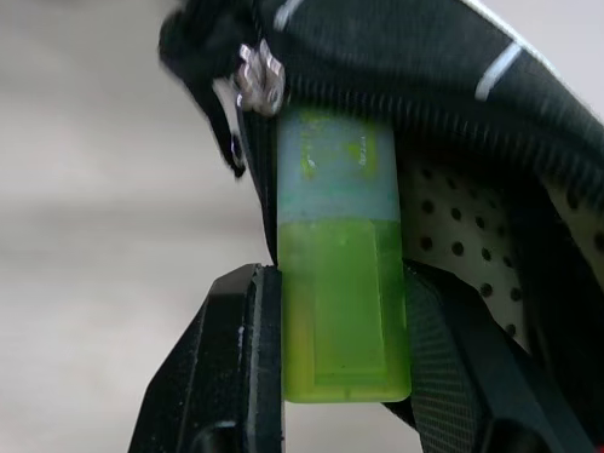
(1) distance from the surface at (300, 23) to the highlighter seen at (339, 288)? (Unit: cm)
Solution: 4.7
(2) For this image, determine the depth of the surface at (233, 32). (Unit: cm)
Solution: 8.8
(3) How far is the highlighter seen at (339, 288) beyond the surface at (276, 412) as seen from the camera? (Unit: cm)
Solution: 2.4
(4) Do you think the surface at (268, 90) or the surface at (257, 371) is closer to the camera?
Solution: surface at (257, 371)
